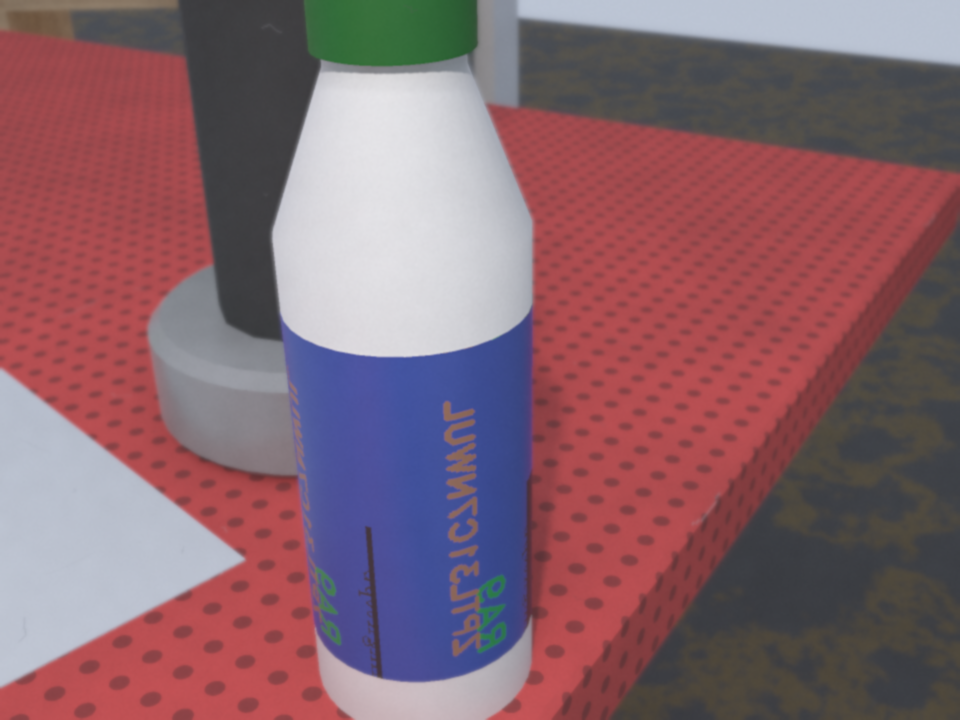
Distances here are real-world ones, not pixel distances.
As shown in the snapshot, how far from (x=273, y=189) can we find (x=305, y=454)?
0.11 metres

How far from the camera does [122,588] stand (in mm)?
292

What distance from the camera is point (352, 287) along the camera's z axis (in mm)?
200

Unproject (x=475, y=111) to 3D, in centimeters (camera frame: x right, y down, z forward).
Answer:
(-0.1, -4.4, 20.2)

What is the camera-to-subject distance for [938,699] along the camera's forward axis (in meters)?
1.40

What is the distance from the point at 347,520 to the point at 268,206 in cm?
12.2

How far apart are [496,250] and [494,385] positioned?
2.6cm

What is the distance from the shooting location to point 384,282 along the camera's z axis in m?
0.20

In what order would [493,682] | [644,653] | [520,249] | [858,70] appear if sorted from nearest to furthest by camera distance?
1. [520,249]
2. [493,682]
3. [644,653]
4. [858,70]

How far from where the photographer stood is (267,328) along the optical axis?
33.6 centimetres

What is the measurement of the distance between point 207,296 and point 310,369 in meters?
0.16

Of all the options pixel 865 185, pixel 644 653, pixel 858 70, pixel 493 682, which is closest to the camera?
pixel 493 682

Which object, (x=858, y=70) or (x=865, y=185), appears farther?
(x=858, y=70)

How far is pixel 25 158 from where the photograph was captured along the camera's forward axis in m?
0.61

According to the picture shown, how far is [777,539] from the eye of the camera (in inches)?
66.32

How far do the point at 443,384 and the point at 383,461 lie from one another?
0.77 inches

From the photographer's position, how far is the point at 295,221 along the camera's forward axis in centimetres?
20.5

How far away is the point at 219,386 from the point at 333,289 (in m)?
0.13

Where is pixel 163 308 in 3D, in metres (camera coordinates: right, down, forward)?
(-0.098, -0.016, 0.358)

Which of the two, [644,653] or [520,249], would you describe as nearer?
[520,249]

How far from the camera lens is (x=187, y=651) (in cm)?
27.2

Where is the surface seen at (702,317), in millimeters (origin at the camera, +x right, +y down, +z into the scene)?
(82, -16, 425)
